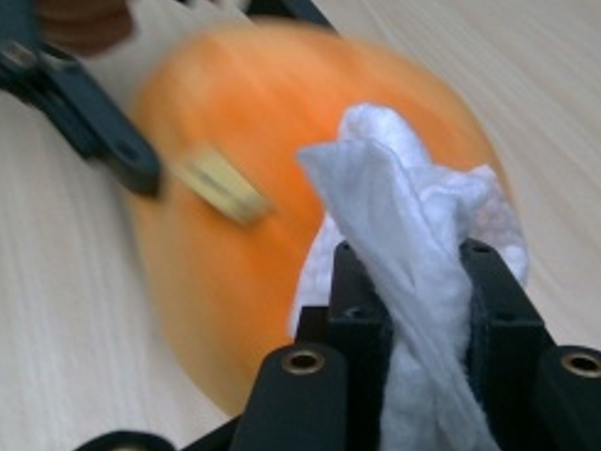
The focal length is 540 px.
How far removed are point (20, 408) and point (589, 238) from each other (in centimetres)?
24.2

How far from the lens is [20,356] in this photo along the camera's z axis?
0.673 ft

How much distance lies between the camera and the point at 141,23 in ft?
1.13

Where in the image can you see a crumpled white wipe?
(415, 263)

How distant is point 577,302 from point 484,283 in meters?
0.16

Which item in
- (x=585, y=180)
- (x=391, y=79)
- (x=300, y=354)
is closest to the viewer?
(x=300, y=354)

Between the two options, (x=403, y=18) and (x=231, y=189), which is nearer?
(x=231, y=189)

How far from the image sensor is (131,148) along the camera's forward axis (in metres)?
0.14

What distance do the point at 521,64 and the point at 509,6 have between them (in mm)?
72

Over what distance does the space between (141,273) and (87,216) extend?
42 millimetres

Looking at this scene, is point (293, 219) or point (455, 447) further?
point (293, 219)

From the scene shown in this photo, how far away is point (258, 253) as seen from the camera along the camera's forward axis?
4.18 inches

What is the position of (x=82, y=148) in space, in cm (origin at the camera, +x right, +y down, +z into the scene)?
(-5.7, -2.0, 14.8)

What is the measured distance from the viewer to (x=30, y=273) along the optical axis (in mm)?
228

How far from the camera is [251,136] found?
0.12 meters

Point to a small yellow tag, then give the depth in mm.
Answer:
(222, 187), 110 mm

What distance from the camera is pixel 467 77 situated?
31.4 centimetres

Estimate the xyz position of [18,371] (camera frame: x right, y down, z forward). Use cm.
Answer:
(-10.1, 5.3, 20.2)

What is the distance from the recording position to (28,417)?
0.626 feet
